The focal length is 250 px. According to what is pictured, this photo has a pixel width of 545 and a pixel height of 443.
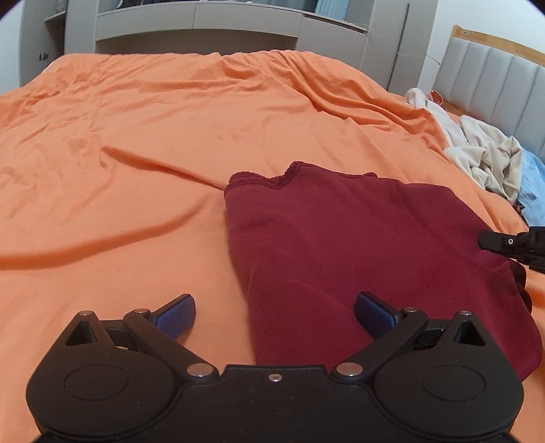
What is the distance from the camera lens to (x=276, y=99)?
60.1cm

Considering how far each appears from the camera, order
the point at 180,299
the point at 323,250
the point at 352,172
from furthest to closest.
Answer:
the point at 352,172, the point at 323,250, the point at 180,299

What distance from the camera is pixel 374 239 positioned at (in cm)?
19.7

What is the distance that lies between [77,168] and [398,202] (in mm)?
412

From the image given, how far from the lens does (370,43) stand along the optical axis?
4.268 ft

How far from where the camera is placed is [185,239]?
0.703ft

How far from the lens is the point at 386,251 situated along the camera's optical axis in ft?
0.62

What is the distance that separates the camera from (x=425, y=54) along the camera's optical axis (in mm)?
1333

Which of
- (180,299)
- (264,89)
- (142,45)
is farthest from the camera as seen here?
(142,45)

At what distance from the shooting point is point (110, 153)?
0.29 m

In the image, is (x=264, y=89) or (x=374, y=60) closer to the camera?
(x=264, y=89)

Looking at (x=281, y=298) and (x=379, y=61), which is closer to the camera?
(x=281, y=298)

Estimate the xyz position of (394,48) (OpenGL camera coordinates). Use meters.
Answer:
(0.851, 1.330, -1.321)

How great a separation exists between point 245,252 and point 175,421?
0.457 ft

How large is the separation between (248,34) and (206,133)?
1.44 m

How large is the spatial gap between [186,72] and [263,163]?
1.835ft

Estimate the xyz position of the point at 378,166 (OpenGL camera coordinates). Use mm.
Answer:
(175, 114, -400)

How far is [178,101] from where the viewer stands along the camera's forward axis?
0.52 metres

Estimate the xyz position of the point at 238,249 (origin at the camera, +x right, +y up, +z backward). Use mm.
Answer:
(-27, -12, -183)

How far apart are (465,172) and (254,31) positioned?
147.6cm

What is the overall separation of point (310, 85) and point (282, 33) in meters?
0.99

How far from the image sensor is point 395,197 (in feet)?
0.75

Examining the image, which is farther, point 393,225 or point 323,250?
point 393,225
